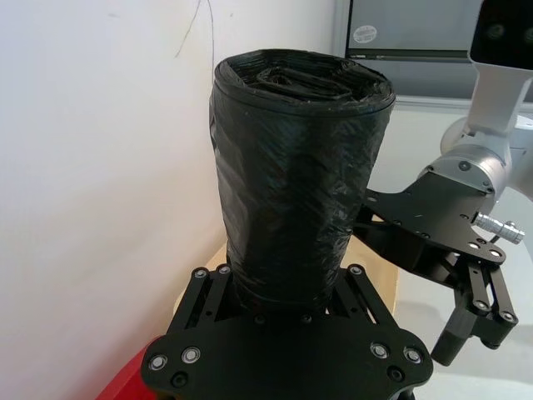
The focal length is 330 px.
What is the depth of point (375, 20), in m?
0.891
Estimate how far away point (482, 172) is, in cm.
23.6
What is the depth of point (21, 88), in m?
0.224
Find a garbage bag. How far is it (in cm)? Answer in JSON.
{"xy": [298, 118], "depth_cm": 7.3}
